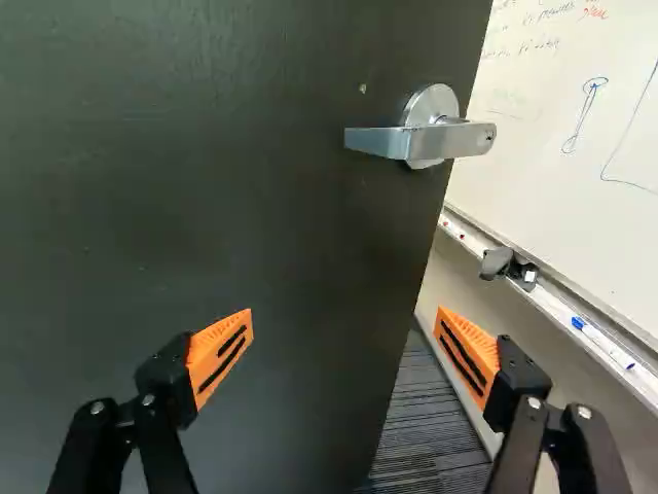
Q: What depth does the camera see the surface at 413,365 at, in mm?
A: It's roughly 1164mm from the lens.
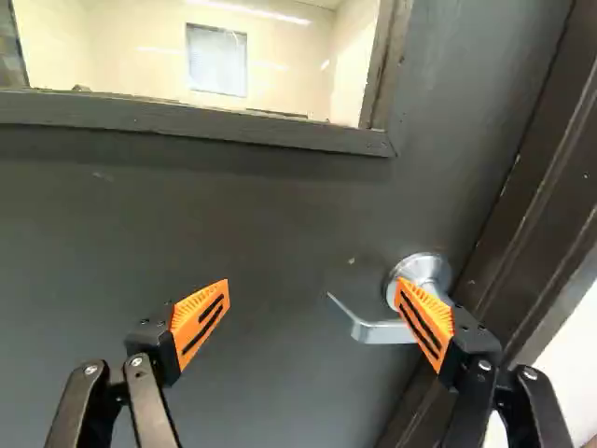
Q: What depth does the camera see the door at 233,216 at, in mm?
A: It's roughly 208mm from the lens.
